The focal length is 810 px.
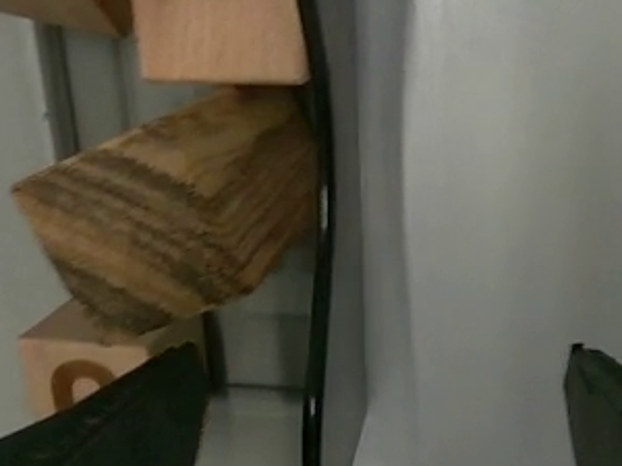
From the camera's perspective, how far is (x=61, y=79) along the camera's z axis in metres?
0.188

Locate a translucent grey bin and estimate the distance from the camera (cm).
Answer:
[312, 454], 14.1 cm

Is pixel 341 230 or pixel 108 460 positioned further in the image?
pixel 341 230

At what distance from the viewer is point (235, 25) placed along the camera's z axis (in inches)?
5.59

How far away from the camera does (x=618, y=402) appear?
0.110m

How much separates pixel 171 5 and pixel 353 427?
0.343ft

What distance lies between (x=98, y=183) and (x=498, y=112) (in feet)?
0.272

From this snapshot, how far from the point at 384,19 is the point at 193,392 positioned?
83 mm

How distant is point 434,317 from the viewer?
0.185m

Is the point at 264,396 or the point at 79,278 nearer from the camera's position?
the point at 79,278

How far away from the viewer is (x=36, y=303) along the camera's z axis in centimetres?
20.9

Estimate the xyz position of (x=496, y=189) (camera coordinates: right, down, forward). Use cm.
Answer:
(4.0, -0.9, 17.2)

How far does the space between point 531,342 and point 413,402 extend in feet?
0.107

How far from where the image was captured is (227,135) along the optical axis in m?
0.135

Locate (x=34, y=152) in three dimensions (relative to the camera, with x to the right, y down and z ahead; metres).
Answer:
(-0.062, -0.018, 0.196)

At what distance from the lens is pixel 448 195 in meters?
0.175

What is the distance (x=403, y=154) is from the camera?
0.174 metres
